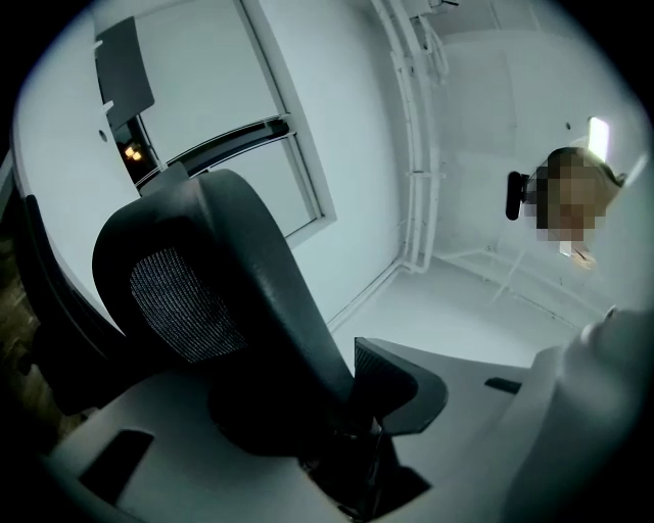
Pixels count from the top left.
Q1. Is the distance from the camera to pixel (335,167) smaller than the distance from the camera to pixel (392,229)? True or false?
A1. True

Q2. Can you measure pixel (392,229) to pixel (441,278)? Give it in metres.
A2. 1.14 m

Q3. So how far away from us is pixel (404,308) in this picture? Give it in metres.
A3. 1.84 m

